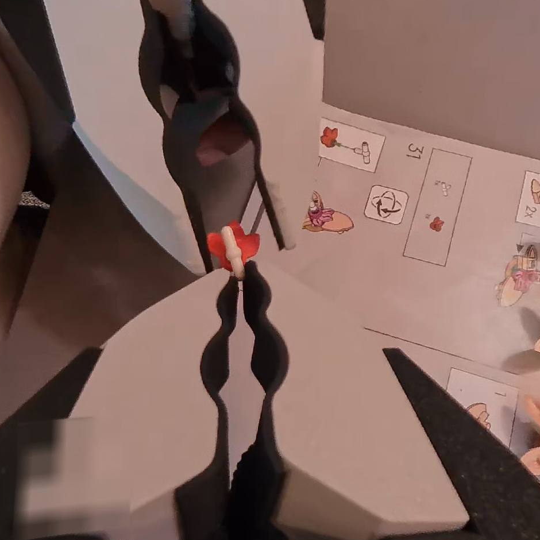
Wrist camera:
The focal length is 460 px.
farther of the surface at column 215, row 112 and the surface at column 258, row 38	The surface at column 215, row 112
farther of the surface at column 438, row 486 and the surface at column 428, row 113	The surface at column 428, row 113
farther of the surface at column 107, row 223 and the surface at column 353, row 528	The surface at column 107, row 223
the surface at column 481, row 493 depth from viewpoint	7 centimetres
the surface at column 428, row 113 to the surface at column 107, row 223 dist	16 centimetres
